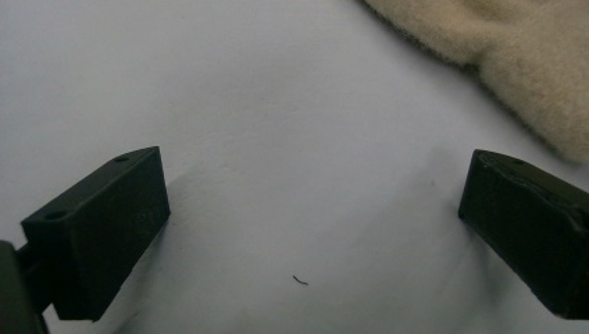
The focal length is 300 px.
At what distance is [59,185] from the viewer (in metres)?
0.097

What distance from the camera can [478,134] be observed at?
0.108 metres

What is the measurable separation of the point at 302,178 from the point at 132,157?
5.0 centimetres

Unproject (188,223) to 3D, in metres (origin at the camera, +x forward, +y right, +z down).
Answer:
(0.093, -0.032, 0.018)

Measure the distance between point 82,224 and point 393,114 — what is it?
0.099 meters

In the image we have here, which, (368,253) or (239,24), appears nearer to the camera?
(368,253)

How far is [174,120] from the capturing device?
0.108 m

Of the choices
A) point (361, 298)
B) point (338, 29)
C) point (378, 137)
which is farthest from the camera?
point (338, 29)

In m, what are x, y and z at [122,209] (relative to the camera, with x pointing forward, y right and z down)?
(0.067, -0.038, 0.010)

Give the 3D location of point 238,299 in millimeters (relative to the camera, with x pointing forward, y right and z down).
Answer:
(84, -15, 37)

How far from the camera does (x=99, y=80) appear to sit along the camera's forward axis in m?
0.114

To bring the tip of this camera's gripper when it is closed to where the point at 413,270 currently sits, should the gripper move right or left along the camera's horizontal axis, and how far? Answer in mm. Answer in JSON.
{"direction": "right", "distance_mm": 25}

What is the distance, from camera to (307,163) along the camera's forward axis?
10.2 cm

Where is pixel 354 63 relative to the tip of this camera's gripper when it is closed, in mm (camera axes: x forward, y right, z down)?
(8, 14, -48)

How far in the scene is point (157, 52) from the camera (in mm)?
120

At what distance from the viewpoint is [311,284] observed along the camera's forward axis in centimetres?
8.6

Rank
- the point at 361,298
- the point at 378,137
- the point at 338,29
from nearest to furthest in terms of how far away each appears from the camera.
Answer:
the point at 361,298 → the point at 378,137 → the point at 338,29

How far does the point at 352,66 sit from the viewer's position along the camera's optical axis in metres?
0.120

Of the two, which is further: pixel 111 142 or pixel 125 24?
pixel 125 24

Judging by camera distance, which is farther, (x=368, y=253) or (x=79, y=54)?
(x=79, y=54)

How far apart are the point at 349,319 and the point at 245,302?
1.15 inches

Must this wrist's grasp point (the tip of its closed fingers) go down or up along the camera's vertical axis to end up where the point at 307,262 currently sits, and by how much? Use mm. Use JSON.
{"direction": "down", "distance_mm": 22}

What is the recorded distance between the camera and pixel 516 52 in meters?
0.106

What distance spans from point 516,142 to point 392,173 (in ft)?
0.159

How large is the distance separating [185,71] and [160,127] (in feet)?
0.085

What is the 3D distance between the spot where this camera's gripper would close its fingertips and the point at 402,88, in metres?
0.048

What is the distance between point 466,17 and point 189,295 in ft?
0.458
